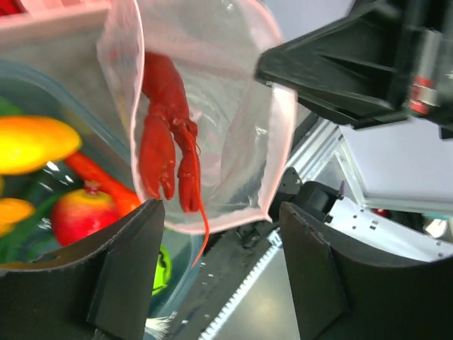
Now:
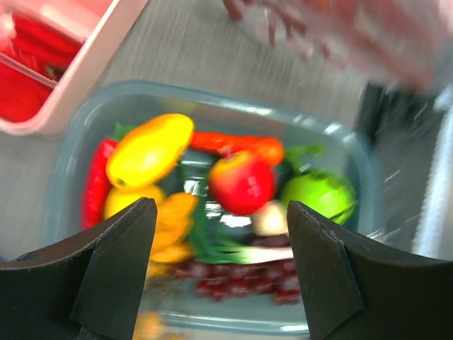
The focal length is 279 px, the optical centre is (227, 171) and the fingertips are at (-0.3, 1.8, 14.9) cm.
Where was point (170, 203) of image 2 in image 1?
[0, 206]
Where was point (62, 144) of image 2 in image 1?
out of view
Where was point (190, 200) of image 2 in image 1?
[25, 211]
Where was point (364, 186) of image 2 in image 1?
[185, 274]
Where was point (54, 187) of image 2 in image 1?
out of view
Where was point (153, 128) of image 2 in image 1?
[38, 125]
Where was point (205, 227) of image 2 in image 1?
[24, 241]
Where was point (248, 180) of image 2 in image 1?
[94, 222]
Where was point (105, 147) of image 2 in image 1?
out of view
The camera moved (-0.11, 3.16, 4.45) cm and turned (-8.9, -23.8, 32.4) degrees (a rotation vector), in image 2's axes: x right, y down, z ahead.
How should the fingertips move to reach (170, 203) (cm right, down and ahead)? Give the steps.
Match in image 1: (0, 206)
Lens distortion: small
Without the rotation = (0, 206) rotated by (8.9, 23.8, -32.4) degrees = (179, 226)
Parallax in y = 226 - 203 = 23 px
Pixels from centre = 226 - 171 = 55 px
Depth = (focal length * move down - pixels from centre * move ahead) / parallax = (279 * 3.16 - 55 * 4.45) / 23 = (881.64 - 244.75) / 23 = 636.89 / 23 = 27.7 cm
Right of the camera = (x - centre x) * depth / focal length = (170 - 227) * 27.7 / 279 = -5.7 cm
Down from the camera = (y - centre y) * depth / focal length = (203 - 171) * 27.7 / 279 = 3.2 cm
From the fingertips = (right, down, depth) - fingertips = (-5.7, 3.2, 27.7) - (-0.3, 1.8, 14.9) = (-5.4, 1.4, 12.8) cm
Would the fingertips close on that exact spot? no
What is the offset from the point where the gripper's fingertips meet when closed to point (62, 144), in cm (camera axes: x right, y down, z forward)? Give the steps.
Match in image 1: out of view, so can't triangulate
Depth by eye ≈ 29.1 cm
Right of the camera ≈ -17.4 cm
Down from the camera ≈ -2.8 cm
From the fingertips = (right, down, depth) - fingertips = (-17.4, -2.8, 29.1) - (-0.3, 1.8, 14.9) = (-17.1, -4.6, 14.2) cm
Would the fingertips close on that exact spot? no
